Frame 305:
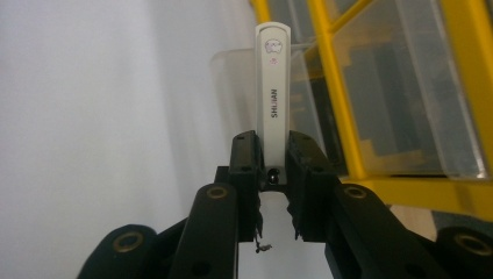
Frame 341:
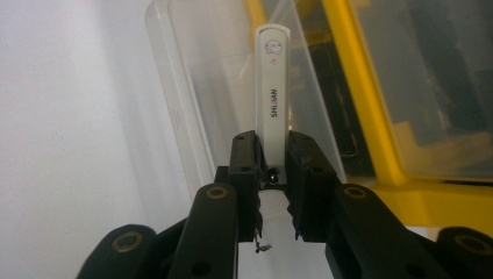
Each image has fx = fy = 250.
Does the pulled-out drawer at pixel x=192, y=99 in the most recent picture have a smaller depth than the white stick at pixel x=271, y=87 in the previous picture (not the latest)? No.
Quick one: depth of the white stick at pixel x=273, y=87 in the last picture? 3.4 inches.
